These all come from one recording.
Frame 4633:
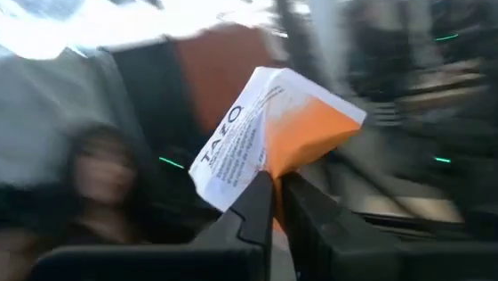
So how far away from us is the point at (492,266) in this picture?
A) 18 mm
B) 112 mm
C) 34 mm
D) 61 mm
C) 34 mm
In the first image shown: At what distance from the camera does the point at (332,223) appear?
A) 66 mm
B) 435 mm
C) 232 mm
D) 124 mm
A) 66 mm
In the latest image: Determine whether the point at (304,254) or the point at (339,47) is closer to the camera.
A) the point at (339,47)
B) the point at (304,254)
B) the point at (304,254)
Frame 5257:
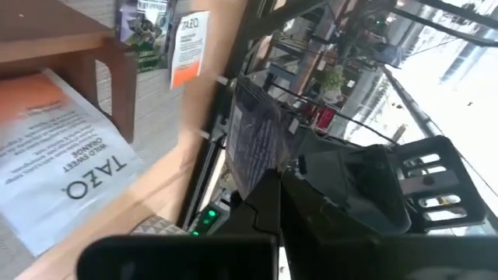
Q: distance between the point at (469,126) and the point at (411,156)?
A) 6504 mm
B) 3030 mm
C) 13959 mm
B) 3030 mm
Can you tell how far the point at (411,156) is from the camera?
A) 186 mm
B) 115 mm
A) 186 mm
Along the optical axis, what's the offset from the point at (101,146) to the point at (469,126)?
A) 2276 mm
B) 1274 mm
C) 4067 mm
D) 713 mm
A) 2276 mm
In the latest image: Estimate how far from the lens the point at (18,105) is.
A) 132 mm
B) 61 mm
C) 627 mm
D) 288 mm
A) 132 mm
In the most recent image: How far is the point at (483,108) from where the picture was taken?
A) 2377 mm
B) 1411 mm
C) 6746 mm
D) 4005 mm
A) 2377 mm
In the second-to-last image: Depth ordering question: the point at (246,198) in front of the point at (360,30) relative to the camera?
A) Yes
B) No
A) Yes
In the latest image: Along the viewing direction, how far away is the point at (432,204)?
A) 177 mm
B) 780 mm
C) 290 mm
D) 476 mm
A) 177 mm
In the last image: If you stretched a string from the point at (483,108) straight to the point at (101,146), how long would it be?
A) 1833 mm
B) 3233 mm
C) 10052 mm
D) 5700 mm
B) 3233 mm
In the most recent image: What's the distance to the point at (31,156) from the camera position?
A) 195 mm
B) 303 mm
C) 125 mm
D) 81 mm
C) 125 mm
